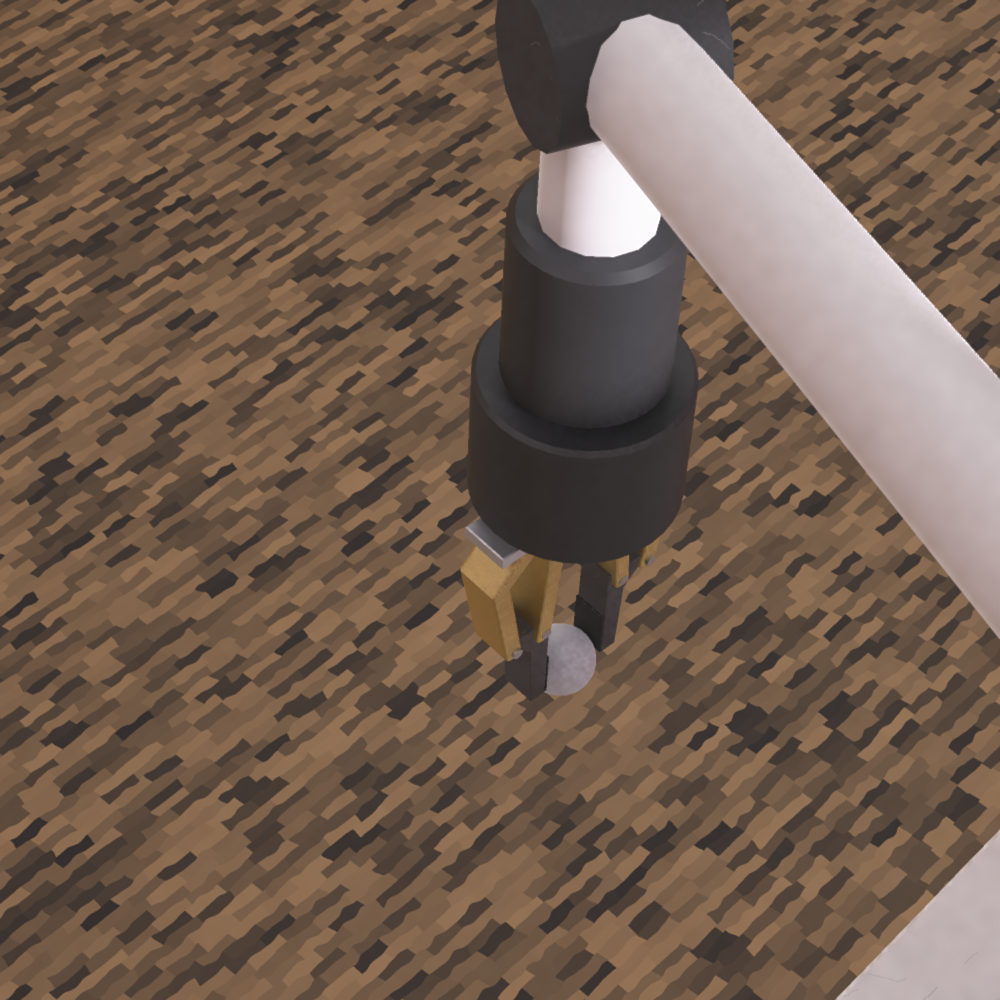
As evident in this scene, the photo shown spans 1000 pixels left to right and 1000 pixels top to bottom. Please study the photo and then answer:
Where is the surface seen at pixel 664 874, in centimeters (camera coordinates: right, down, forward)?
(13.9, 31.7, 212.9)

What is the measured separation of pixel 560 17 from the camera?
75.1cm

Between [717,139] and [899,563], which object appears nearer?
[717,139]

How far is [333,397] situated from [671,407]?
5.437ft

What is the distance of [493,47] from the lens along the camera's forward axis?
2.922 metres

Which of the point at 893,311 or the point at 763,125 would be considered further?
the point at 763,125

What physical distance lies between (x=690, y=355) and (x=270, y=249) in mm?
1817

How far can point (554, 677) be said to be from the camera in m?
1.007

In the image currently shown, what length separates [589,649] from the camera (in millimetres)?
1012

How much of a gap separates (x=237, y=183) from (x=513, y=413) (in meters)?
1.921

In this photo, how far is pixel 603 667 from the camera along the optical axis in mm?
2284

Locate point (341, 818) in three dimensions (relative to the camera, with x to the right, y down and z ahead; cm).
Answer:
(-13.7, 27.4, 216.5)

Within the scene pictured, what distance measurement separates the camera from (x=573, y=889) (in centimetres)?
211.7

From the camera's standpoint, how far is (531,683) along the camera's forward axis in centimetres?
99.6

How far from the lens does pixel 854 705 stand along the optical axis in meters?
2.257

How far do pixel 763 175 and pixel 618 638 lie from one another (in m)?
1.631

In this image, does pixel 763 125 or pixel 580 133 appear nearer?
pixel 763 125

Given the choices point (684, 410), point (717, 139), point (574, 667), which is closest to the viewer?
point (717, 139)

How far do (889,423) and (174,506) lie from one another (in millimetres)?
1837

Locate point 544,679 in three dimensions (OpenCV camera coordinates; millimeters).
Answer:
(18, 72, 1002)

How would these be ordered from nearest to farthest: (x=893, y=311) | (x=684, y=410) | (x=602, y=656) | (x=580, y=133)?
(x=893, y=311) < (x=580, y=133) < (x=684, y=410) < (x=602, y=656)

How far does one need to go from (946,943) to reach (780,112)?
189.8 centimetres

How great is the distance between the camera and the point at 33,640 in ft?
7.540
